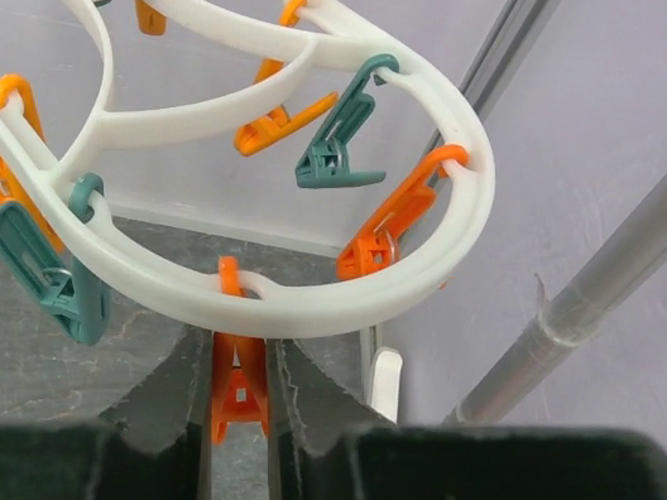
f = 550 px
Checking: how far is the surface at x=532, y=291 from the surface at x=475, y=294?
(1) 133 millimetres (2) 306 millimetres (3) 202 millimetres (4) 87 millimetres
4

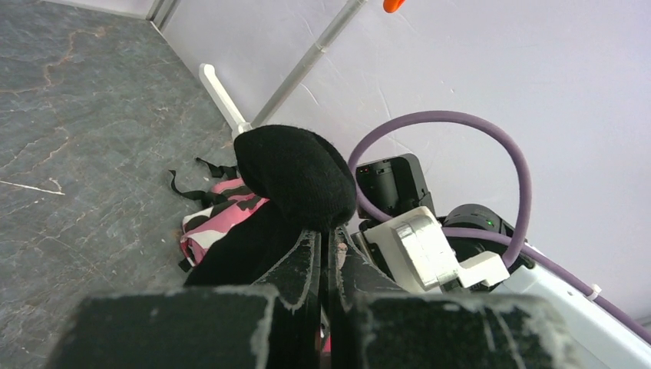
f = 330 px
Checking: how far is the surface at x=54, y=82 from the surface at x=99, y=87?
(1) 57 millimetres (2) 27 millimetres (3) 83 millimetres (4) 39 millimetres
1

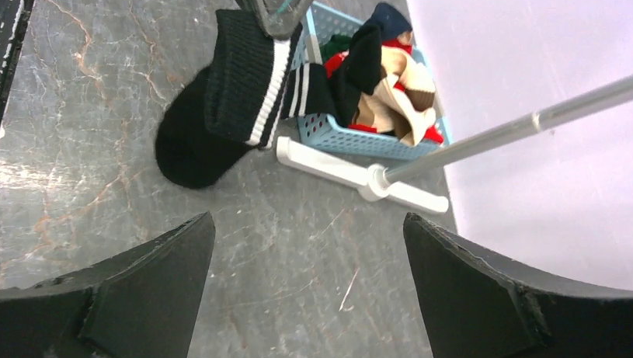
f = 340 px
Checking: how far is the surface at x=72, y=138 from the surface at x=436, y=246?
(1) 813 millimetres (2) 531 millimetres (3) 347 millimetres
3

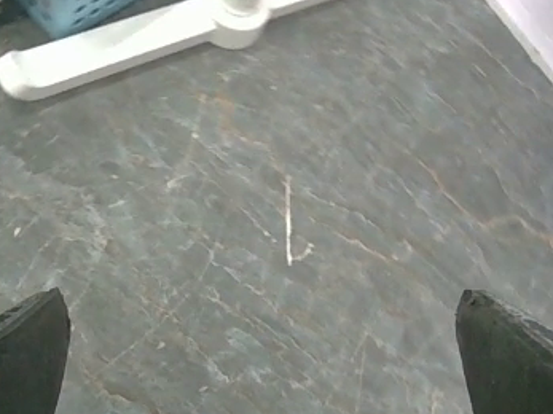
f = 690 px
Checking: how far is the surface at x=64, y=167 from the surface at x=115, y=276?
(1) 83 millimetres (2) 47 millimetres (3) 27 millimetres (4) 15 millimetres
1

